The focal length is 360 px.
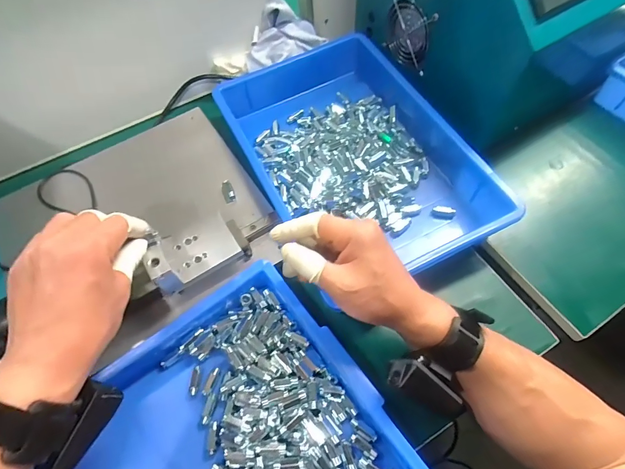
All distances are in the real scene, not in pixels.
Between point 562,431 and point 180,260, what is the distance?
382mm

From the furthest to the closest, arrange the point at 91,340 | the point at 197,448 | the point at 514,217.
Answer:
the point at 514,217 > the point at 197,448 > the point at 91,340

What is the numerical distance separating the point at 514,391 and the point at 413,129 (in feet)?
1.134

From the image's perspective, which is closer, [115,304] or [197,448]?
[115,304]

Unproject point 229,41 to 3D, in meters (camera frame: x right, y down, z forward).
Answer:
(-0.132, -0.309, 0.584)

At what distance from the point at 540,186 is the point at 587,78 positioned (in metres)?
0.188

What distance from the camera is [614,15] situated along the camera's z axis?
2.205 ft

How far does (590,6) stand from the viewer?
0.381 metres

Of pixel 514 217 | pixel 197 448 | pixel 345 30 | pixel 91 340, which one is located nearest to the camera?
pixel 91 340

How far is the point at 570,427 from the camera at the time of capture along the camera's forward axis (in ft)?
0.986

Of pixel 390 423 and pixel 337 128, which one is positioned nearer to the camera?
pixel 390 423

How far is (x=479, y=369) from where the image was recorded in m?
0.314

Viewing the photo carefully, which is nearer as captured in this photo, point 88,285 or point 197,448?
point 88,285

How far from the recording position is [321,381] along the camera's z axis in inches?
14.30

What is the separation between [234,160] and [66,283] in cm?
28.5

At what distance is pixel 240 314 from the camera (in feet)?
1.338

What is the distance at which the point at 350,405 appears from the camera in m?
0.359

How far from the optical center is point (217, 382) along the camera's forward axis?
1.243 feet

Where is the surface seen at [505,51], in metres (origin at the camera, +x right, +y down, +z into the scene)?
(0.206, -0.195, 0.388)

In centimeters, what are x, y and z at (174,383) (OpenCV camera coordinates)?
(-14.7, 15.8, 38.7)

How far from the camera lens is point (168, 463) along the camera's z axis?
0.352 m

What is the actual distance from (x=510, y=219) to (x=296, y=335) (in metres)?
0.261
